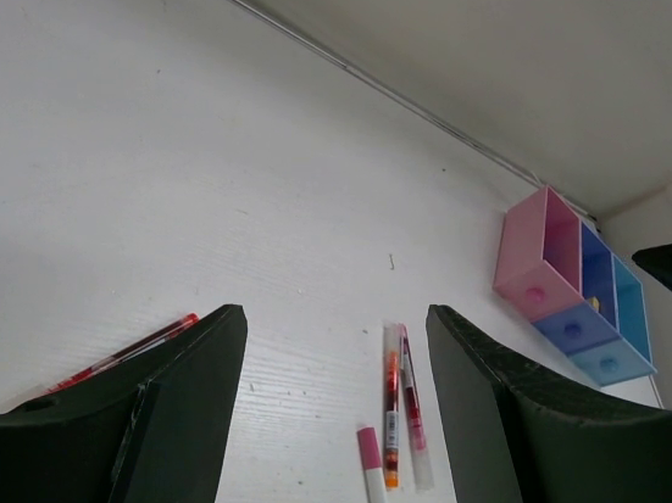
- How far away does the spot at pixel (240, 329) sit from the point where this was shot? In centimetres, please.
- 14.4 centimetres
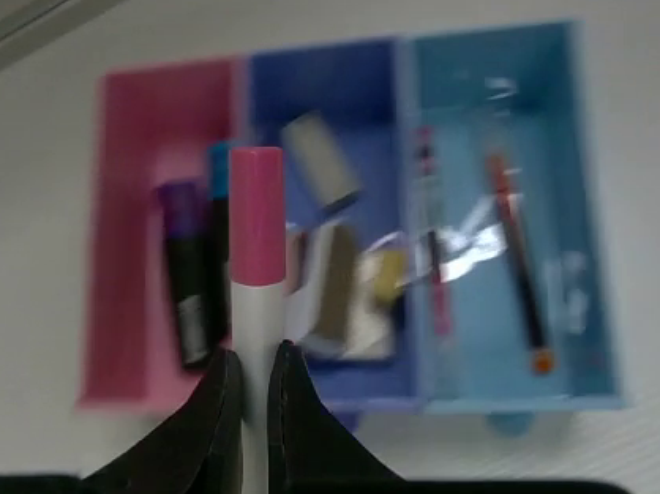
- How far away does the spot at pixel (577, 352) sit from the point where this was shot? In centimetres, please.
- 29.0 centimetres
